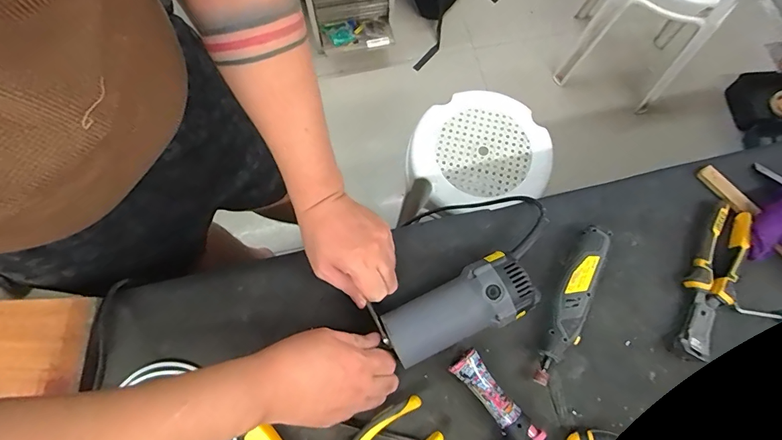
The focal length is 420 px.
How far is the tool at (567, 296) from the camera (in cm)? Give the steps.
Edges: (596, 226), (545, 386)
Real span parallel to the image plane ≈ 20.3 cm
Apparent span = sqrt((596 - 545)^2 + (386 - 226)^2) = 168 px
Depth = focal length * real span / apparent span = 420 * 20.3 / 168 = 50.8 cm
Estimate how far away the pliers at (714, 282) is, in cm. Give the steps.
Edges: (745, 211), (682, 351)
Real span parallel to the image plane ≈ 19.1 cm
Apparent span = sqrt((745 - 682)^2 + (351 - 211)^2) = 154 px
Depth = focal length * real span / apparent span = 420 * 19.1 / 154 = 52.1 cm
